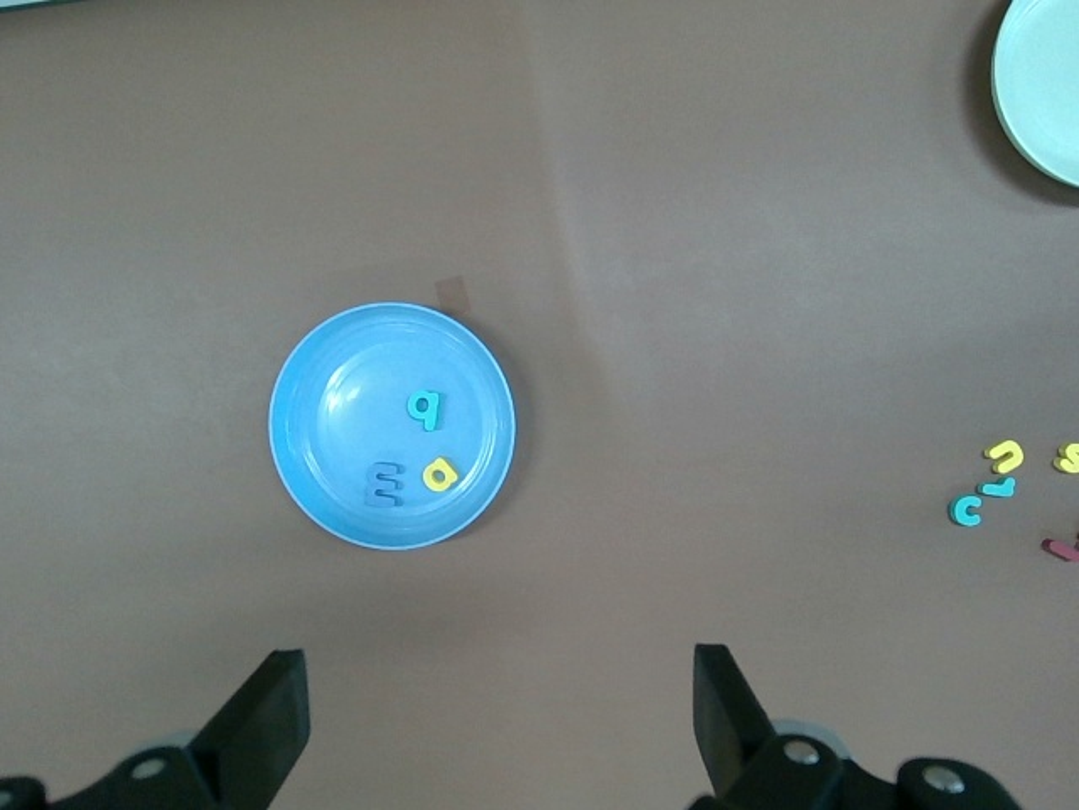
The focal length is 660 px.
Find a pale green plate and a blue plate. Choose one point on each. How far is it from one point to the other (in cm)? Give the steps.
Pale green plate: at (1046, 83), depth ≈ 51.3 cm
Blue plate: at (327, 421), depth ≈ 54.0 cm
Difference across the image ≈ 63.4 cm
Depth difference = 54.0 − 51.3 = 2.7 cm
Distance = √(difference across the image² + depth difference²) = √(63.4² + 2.7²) = 63.5 cm
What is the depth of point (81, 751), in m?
0.57
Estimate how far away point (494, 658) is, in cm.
55.6
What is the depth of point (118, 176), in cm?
54.3
